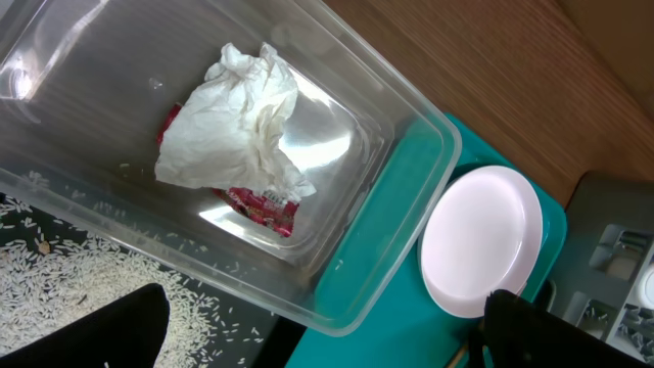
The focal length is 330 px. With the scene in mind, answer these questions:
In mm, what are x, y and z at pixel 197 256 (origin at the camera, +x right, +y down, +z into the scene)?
(-118, 64, 297)

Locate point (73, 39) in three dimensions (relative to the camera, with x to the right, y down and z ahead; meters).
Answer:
(-0.194, -0.110, 0.248)

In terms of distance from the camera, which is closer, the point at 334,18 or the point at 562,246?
the point at 334,18

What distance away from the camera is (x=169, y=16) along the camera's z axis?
267 mm

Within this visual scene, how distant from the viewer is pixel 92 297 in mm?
275

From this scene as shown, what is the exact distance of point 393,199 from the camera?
1.093ft

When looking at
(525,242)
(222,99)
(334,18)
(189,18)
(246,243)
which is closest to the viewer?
(334,18)

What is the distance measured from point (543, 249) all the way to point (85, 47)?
1.844 ft

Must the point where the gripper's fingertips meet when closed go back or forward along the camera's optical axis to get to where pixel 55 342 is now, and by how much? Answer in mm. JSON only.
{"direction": "back", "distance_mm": 35}

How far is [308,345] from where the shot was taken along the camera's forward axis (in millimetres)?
352

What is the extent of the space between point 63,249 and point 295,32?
0.259 m

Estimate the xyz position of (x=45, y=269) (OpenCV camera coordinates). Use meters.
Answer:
(-0.226, 0.068, 0.262)

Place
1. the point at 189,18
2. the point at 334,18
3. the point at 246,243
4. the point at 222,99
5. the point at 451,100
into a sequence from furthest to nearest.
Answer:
the point at 451,100, the point at 246,243, the point at 189,18, the point at 222,99, the point at 334,18

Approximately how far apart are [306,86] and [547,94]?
328 mm

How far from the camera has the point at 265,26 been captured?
0.286 meters

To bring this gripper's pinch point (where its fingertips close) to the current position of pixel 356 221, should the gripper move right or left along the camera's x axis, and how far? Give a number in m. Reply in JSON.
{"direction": "right", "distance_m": 0.029}

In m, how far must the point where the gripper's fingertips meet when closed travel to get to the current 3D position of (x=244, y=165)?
0.184

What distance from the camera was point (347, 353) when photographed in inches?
14.70

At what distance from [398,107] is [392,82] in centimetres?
9.0

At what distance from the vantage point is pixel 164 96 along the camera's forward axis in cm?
27.5

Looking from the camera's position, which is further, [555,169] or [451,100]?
[555,169]

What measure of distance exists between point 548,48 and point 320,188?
1.138 ft

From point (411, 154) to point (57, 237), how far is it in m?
0.317

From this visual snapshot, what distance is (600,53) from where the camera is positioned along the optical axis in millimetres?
448

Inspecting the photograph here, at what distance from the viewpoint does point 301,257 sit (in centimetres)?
34.0

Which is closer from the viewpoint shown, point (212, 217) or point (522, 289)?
point (212, 217)

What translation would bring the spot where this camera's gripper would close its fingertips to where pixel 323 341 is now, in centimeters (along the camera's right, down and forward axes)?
(-0.6, 13.7, 26.4)
